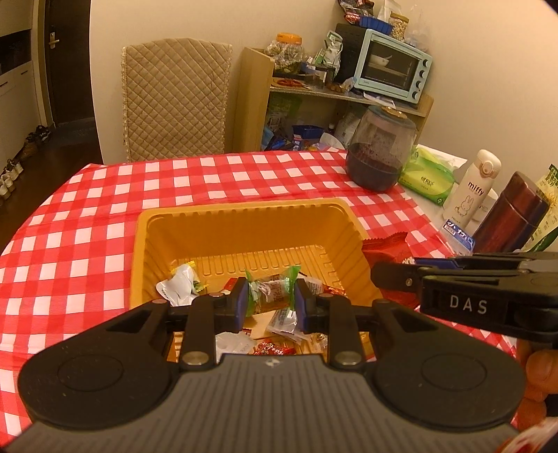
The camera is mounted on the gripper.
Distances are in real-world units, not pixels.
Query: So how far is the spot at pixel column 247, row 27 from the spot at pixel column 178, row 208? Answer in a sentence.
Result: Going straight from the spot at pixel column 247, row 27 to the spot at pixel column 178, row 208 covers 1.086m.
Query: Please report the distance between the lens and the spot at pixel column 75, row 107. Answer in a sentence.
Result: Along the camera's viewing axis, the spot at pixel column 75, row 107 is 2.054m out.
Query: If I'm looking through this camera, how far away is the spot at pixel column 61, row 132? Answer in a sentence.
Result: The spot at pixel column 61, row 132 has a depth from the camera of 1.984m.
